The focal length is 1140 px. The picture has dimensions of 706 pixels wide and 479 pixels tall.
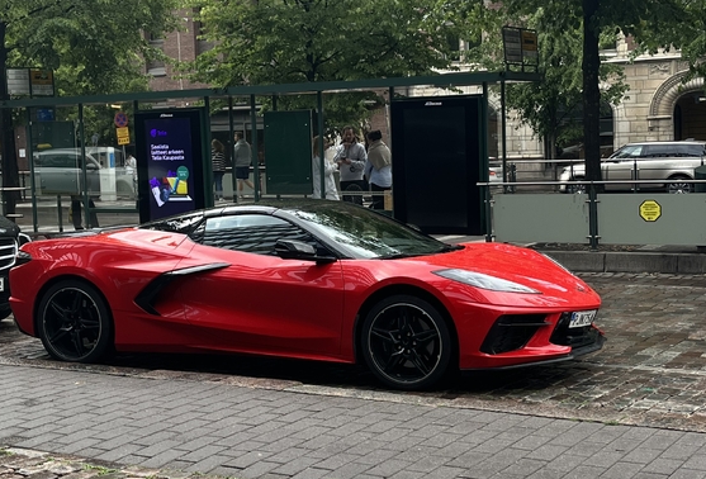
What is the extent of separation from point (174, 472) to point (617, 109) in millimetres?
41986

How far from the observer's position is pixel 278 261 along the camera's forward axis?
8.27 m

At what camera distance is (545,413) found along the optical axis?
6667 millimetres

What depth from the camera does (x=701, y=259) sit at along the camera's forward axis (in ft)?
44.8

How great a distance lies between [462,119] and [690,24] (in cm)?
396

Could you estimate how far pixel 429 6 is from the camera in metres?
24.5

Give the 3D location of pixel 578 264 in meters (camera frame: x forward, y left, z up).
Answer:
(14.54, -2.86, -0.31)

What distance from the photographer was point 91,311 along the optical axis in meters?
9.02

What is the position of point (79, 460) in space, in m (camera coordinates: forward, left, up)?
(5.91, 1.42, -1.15)

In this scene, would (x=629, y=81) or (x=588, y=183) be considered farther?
(x=629, y=81)

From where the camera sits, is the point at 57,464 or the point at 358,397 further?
the point at 358,397

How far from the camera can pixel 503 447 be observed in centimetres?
594

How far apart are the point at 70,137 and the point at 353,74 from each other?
36.4 ft

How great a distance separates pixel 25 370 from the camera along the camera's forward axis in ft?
28.6

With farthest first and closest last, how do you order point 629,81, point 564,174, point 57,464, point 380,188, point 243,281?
point 629,81, point 564,174, point 380,188, point 243,281, point 57,464

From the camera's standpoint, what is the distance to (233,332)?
8.34 metres

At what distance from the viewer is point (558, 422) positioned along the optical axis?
6.45 m

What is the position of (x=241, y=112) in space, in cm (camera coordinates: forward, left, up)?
(1806, 177, 202)

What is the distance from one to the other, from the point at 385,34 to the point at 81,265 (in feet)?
69.6

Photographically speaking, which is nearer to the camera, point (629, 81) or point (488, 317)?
point (488, 317)

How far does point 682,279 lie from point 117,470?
359 inches

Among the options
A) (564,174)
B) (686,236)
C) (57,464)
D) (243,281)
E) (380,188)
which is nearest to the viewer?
(57,464)

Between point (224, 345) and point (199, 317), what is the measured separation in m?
0.28
